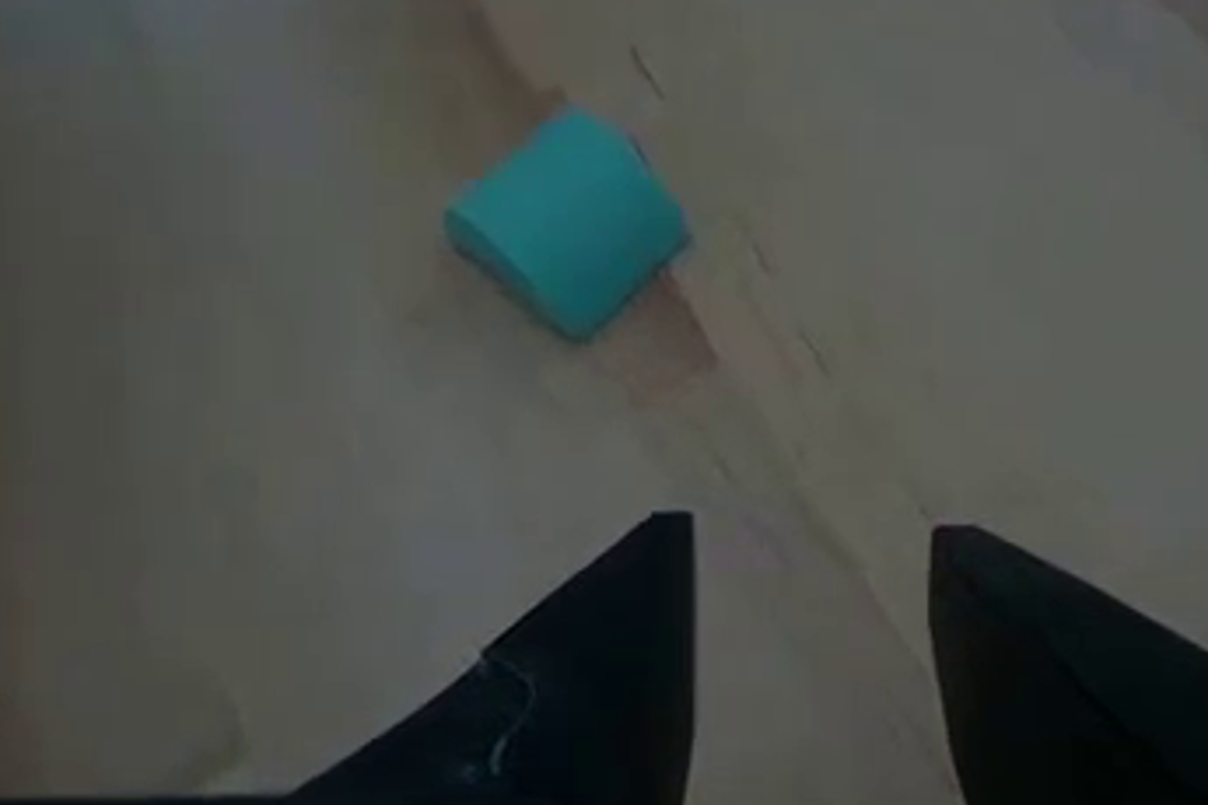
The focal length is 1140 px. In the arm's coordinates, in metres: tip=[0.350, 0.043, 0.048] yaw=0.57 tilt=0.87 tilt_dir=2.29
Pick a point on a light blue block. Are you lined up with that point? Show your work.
Light blue block: at (561, 222)
Spot straight below the gripper: (867, 707)
Offset right in the image ~ -0.046 m
Offset up in the image ~ 0.078 m
Image right, in the arm's axes = (cos(yaw), sin(yaw)) = (cos(0.57), sin(0.57)) = (0.842, 0.540)
Image up, in the arm's axes = (-sin(yaw), cos(yaw)) = (-0.540, 0.842)
Move = offset right * image right + offset up * image up = -0.046 * (0.842, 0.540) + 0.078 * (-0.540, 0.842) = (-0.081, 0.041) m
Goal = tip + move = (0.350, 0.043) + (-0.081, 0.041) = (0.269, 0.084) m
Length of the move = sqrt((-0.081)**2 + 0.041**2) = 0.091 m
Lined up (within 0.02 m)? 0.091 >= 0.02, so no
